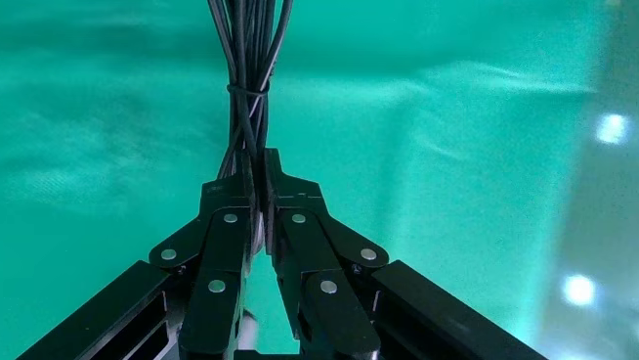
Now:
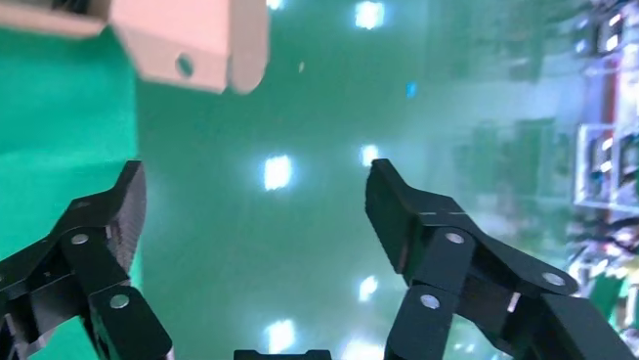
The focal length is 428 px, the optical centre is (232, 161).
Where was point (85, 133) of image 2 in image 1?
[544, 46]
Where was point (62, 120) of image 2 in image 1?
[524, 25]
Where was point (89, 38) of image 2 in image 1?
out of view
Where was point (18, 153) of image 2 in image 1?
[471, 65]
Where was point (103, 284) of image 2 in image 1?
on the gripper
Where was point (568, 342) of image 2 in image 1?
on the gripper
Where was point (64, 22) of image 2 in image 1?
out of view
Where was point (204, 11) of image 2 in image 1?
out of view
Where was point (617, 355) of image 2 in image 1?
on the gripper
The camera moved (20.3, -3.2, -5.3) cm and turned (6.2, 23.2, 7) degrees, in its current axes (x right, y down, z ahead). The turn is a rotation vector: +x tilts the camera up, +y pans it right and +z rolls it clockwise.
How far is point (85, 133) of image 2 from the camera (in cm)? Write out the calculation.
Match in image 1: (544, 46)
Lens distortion: small
Corrected for the turn = (544, 46) rotated by (-6.2, -23.2, -7) degrees = (316, 89)
Shift in x = 316 - 85 = 231 px
Pixels from centre = 316 - 232 = 84 px
Depth = (focal length * move right - pixels from centre * move ahead) / shift = (428 * 20.3 - 84 * (-5.3)) / 231 = (8688.4 - (-445.2)) / 231 = 9133.6 / 231 = 39.5 cm
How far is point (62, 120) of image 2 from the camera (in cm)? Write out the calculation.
Match in image 1: (524, 25)
Lens distortion: small
Corrected for the turn = (524, 25) rotated by (-6.2, -23.2, -7) degrees = (300, 72)
Shift in x = 300 - 62 = 238 px
Pixels from centre = 300 - 232 = 68 px
Depth = (focal length * move right - pixels from centre * move ahead) / shift = (428 * 20.3 - 68 * (-5.3)) / 238 = (8688.4 - (-360.4)) / 238 = 9048.8 / 238 = 38.0 cm
